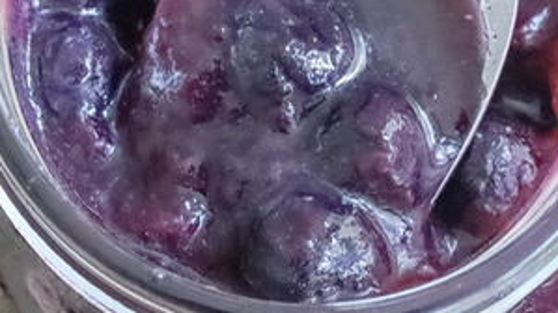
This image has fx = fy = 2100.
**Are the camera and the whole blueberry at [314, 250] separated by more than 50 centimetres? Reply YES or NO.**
NO

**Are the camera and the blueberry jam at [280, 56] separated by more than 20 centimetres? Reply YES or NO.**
YES

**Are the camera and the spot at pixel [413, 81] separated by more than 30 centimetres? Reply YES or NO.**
NO

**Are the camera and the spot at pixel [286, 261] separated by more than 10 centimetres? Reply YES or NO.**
YES

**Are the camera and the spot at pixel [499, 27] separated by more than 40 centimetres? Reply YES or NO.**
NO

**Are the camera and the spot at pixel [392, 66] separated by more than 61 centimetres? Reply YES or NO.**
NO

